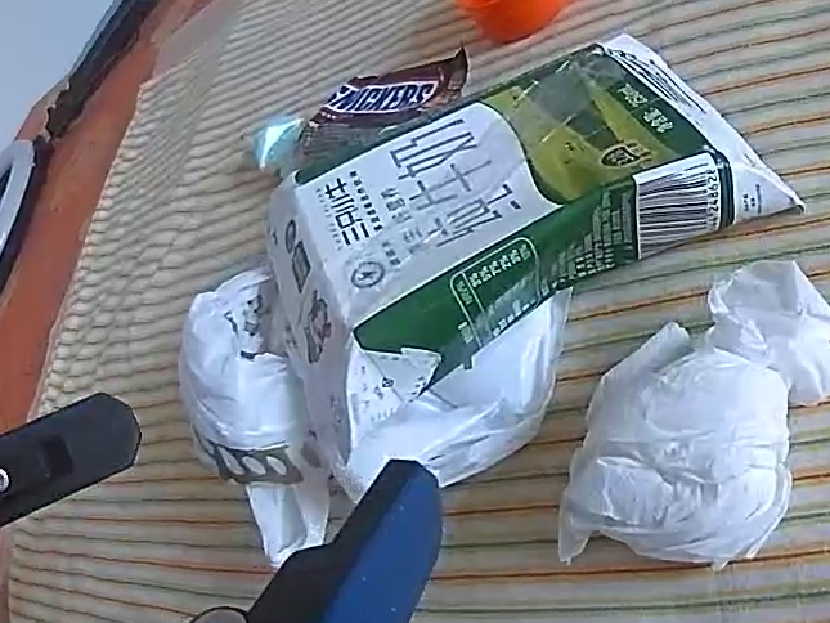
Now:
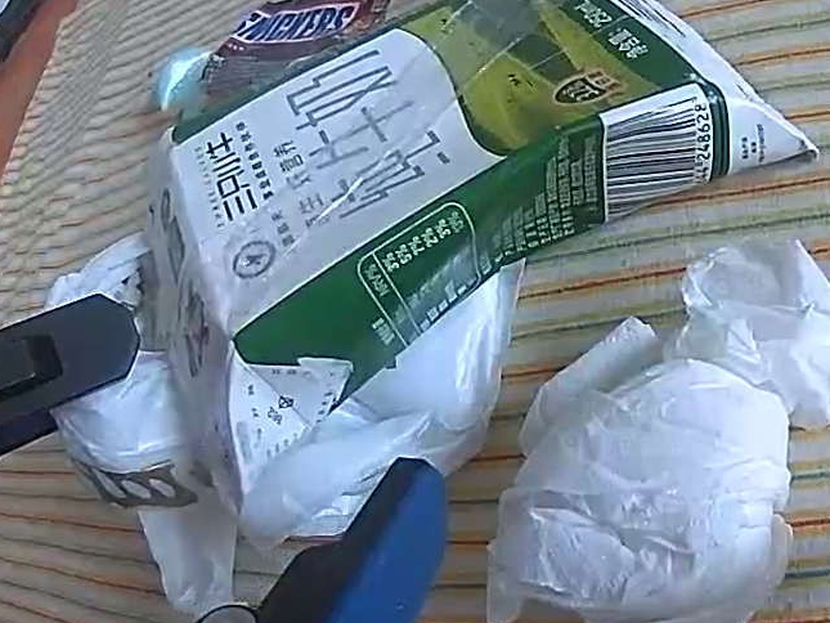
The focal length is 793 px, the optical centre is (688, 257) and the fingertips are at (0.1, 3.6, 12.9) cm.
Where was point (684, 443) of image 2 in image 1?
[710, 404]
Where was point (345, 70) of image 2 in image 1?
[436, 134]
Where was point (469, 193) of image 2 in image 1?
[535, 231]
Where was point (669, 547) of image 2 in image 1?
[699, 481]
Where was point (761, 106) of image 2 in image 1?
[760, 169]
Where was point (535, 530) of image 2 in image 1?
[600, 473]
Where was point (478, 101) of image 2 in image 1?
[542, 162]
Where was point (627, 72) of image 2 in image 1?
[656, 143]
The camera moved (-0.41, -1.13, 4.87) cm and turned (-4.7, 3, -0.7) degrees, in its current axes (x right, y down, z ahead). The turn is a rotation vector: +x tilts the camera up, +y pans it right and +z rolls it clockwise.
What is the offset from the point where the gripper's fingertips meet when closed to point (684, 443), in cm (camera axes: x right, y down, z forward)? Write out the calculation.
Same point in image 1: (710, 404)
Lens distortion: small
Corrected for the turn = (710, 404) rotated by (4.7, -3, 0.7) degrees = (667, 338)
Disparity in y = 338 - 443 = -105 px
Pixels from centre = 338 - 257 = 81 px
Depth = (focal length · move down - pixels from centre · move ahead) / disparity = (793 · (-1.13) - 81 · 4.87) / (-105) = (-896.09 - 394.47) / (-105) = -1290.56 / (-105) = 12.3 cm
Right of the camera = (x - centre x) · depth / focal length = (684 - 688) · 12.3 / 793 = -0.1 cm
Down from the camera = (y - centre y) · depth / focal length = (443 - 257) · 12.3 / 793 = 2.9 cm
Offset = (right, down, depth) - fingertips = (-0.1, 2.9, 12.3) - (0.1, 3.6, 12.9) = (-0.2, -0.7, -0.6) cm
Would closing now pinch that exact spot? yes
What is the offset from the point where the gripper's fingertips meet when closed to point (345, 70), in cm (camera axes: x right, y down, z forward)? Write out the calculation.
Same point in image 1: (436, 134)
Lens distortion: too large to triangulate
Depth ≈ 16.8 cm
Right of the camera ≈ -7.9 cm
Down from the camera ≈ -4.4 cm
Offset = (right, down, depth) - fingertips = (-7.9, -4.4, 16.8) - (0.1, 3.6, 12.9) = (-8.0, -8.0, 3.9) cm
Would closing now pinch that exact spot? no
